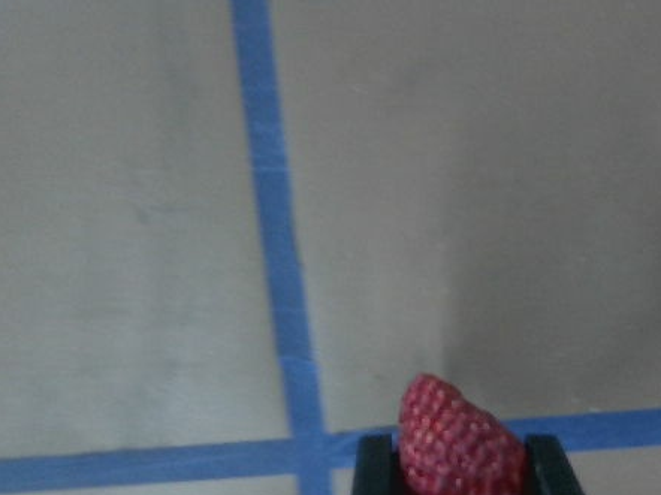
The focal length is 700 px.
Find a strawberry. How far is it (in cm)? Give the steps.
Position in the image: (461, 459)
Endpoints: (403, 474), (524, 474)
Size in the image = 524 − 403 = 121 px
Real size ≈ 2.5 cm
Depth = focal length × real size / size in the image = 700 × 2.5 / 121 = 14.5 cm
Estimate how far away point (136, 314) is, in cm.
18.7
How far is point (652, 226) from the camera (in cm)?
17.7
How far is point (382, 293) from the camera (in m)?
0.183
